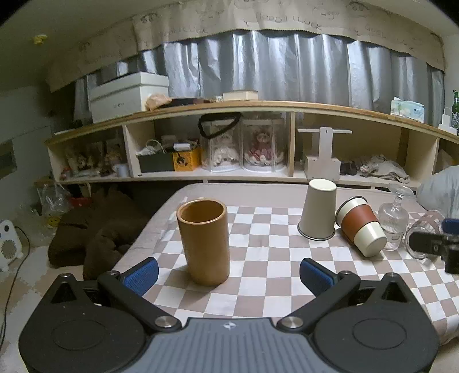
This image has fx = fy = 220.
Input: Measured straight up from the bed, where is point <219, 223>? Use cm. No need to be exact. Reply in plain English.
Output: Its height is 11 centimeters.
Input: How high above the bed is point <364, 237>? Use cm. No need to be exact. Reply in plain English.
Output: It's 4 centimeters up.
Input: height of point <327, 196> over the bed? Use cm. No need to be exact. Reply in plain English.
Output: It's 9 centimeters up.
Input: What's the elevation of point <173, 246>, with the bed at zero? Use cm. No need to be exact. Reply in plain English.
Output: It's 0 centimeters up.
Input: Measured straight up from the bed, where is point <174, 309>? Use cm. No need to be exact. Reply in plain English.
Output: It's 0 centimeters up.
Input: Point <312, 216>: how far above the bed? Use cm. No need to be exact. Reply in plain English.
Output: Its height is 5 centimeters.
